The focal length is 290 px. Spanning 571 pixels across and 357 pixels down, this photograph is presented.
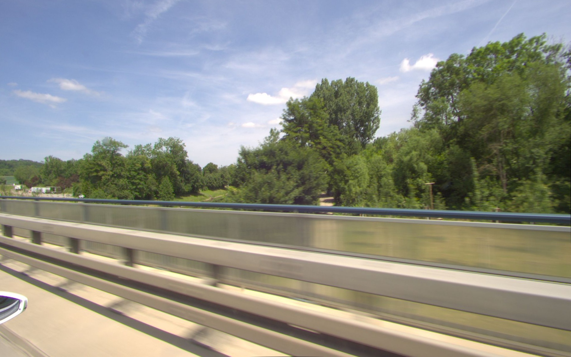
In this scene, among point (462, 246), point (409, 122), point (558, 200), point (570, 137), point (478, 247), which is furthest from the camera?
point (409, 122)

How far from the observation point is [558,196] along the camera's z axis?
82.4ft

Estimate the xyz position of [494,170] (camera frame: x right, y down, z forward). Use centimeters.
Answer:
(2217, -140, 3099)

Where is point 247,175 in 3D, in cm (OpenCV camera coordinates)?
(-343, -69, 2593)

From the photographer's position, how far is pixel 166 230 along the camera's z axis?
4.33 meters

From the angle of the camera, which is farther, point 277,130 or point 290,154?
point 277,130

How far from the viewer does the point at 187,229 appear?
4.04 meters

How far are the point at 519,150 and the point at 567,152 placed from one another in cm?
395

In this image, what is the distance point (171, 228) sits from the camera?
441 centimetres

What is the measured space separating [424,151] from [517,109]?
1031 centimetres

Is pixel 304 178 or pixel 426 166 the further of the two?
pixel 426 166

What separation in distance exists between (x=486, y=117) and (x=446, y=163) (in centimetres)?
948

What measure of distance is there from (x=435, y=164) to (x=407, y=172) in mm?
6887

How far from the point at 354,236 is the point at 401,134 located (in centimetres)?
2496

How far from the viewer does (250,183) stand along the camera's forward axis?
83.7 ft

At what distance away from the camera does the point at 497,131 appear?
108 feet

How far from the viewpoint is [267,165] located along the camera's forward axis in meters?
25.4

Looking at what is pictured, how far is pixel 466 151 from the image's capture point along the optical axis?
40.4 m

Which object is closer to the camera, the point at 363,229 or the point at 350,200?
the point at 363,229

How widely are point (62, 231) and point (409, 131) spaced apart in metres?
48.5

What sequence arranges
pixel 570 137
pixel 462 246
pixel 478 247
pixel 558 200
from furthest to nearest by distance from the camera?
1. pixel 570 137
2. pixel 558 200
3. pixel 462 246
4. pixel 478 247

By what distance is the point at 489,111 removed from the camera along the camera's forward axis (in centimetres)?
3367

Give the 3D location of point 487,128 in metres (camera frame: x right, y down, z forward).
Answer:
(20.84, -5.52, 30.22)
